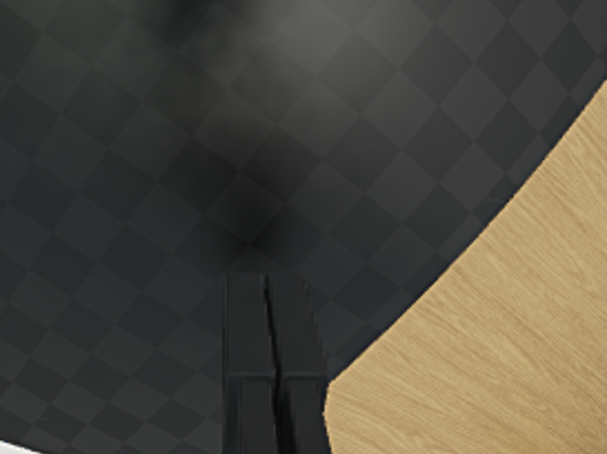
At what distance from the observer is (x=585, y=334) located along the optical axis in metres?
1.049

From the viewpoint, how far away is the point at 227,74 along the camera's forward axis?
0.357 feet

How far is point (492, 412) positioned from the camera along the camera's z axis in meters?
1.104

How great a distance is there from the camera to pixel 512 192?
0.132 m

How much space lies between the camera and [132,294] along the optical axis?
12.9 cm

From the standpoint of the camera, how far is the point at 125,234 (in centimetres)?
12.2

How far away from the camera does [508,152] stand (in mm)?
127

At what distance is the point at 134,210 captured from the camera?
119 millimetres
